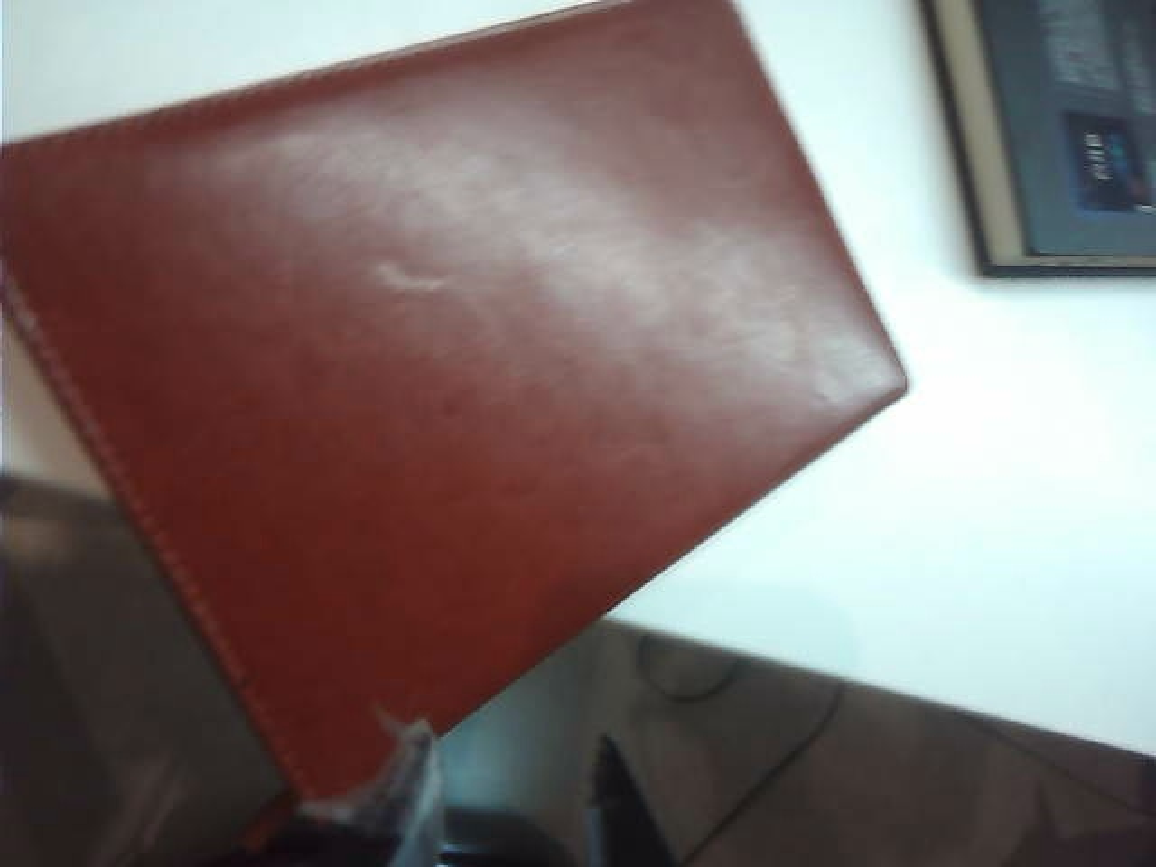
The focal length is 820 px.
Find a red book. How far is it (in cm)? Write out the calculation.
Location: (436, 362)
Edge pixels: (317, 74), (628, 593)
Size in pixels = sqrt((628 - 317)^2 + (593 - 74)^2) = 605 px
True size: about 14.5 cm
Distance = focal length * true size / size in pixels = 820 * 14.5 / 605 = 19.7 cm
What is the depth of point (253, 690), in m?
0.165
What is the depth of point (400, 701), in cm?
17.8
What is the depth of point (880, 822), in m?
1.266
